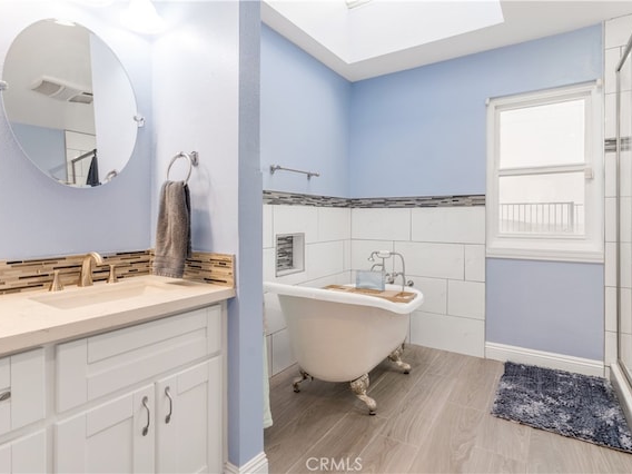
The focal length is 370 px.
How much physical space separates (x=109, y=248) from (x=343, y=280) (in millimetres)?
2250

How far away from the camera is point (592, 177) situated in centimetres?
274

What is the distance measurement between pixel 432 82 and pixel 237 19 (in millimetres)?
2237

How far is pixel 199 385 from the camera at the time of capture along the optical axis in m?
1.46

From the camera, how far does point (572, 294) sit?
9.12ft

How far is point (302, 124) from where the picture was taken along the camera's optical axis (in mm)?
2986

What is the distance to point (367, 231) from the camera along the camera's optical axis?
361 centimetres

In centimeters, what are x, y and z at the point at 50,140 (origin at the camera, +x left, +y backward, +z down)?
(109, -150, -39)

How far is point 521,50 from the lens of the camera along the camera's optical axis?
9.58 ft

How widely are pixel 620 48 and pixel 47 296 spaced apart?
364 cm

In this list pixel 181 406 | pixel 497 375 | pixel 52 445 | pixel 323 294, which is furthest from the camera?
pixel 497 375

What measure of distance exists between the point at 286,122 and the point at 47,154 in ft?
5.49

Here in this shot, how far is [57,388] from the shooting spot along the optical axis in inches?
40.6

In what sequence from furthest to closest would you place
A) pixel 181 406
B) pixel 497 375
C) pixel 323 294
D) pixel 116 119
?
pixel 497 375, pixel 323 294, pixel 116 119, pixel 181 406

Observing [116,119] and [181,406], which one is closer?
[181,406]

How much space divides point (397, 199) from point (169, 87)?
87.7 inches

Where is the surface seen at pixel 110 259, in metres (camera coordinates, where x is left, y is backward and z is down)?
(0.95, -1.71, 0.11)

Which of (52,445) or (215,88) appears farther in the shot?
(215,88)

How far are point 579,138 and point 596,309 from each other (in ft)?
4.15

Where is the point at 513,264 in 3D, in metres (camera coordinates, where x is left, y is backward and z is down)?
(-1.56, -2.98, 0.22)

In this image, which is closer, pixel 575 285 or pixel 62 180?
pixel 62 180

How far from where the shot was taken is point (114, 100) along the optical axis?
1727 mm

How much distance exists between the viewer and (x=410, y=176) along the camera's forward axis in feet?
11.1
